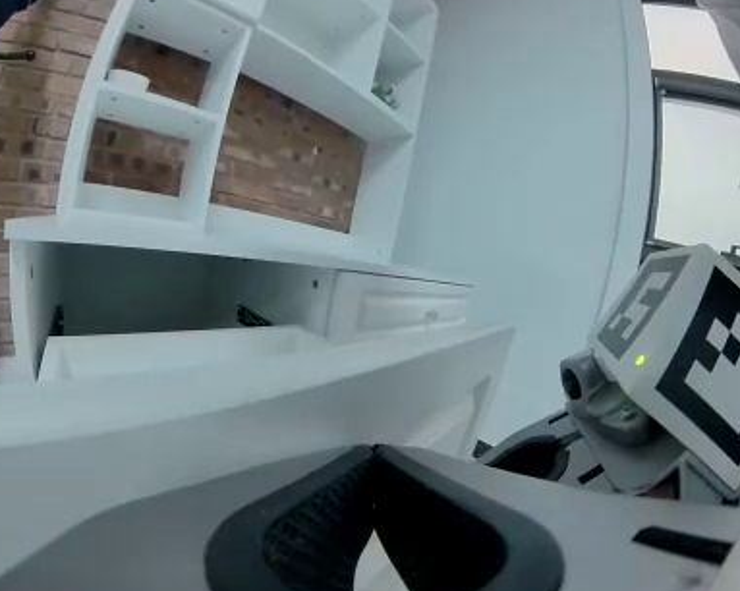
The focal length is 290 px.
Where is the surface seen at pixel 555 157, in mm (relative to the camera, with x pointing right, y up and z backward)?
(757, 573, -1026)

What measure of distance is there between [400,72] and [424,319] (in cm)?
106.4

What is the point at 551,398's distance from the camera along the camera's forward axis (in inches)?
40.79

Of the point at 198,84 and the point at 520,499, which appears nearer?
the point at 520,499

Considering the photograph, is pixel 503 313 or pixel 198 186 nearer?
pixel 198 186

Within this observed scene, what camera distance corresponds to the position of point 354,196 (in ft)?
4.401

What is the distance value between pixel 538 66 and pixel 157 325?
1.820m

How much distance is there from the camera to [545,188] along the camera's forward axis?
1.058 m

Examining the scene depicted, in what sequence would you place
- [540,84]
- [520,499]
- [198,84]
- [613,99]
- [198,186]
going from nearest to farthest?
1. [520,499]
2. [198,186]
3. [198,84]
4. [613,99]
5. [540,84]

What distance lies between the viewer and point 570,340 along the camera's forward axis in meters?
1.003

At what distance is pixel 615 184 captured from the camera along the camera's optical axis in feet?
2.926

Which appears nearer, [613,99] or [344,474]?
[344,474]

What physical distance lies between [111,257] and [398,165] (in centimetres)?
103.2

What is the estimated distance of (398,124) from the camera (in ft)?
3.292

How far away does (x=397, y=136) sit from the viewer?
111.3cm

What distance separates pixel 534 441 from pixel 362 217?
46.61 inches

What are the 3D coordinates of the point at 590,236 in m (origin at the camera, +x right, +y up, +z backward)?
(0.842, 0.232, -0.960)

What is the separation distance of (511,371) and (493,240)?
567 millimetres

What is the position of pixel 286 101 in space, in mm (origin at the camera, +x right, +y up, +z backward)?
(-306, 720, -957)

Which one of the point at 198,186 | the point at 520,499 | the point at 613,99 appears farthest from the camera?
the point at 613,99

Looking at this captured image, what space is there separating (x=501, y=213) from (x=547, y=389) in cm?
76.1

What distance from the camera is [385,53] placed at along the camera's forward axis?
0.990m

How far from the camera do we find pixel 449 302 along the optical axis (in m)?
0.789
